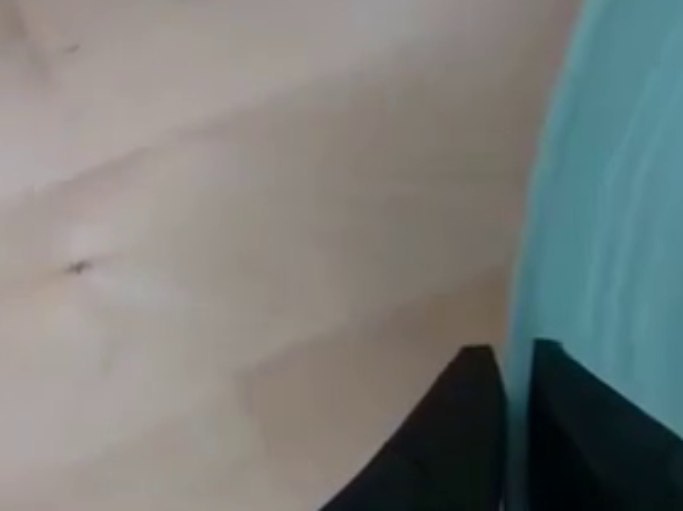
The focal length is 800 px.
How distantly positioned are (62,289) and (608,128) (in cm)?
10.2

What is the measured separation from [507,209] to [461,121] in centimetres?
1.8

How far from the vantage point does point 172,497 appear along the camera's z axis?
0.158m

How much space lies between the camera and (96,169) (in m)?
0.148

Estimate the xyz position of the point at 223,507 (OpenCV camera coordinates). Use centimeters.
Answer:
(-2.2, 4.9, 15.7)

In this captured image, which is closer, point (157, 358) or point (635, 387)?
point (635, 387)

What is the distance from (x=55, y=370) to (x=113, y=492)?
26 millimetres

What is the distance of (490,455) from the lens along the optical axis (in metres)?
0.072

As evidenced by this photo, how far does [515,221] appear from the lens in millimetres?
142

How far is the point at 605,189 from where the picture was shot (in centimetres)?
11.6

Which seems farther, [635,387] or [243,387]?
[243,387]

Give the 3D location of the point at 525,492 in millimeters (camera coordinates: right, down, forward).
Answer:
(22, 28, 92)

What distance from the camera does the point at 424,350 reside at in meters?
0.148

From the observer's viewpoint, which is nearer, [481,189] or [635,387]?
[635,387]

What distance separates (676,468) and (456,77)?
0.291ft

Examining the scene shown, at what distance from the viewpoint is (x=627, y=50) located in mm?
114

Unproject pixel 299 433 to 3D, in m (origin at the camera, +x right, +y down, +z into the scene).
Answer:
(-0.007, 0.034, 0.153)

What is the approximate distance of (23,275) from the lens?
0.502 feet

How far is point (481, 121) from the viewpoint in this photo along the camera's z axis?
0.140 meters
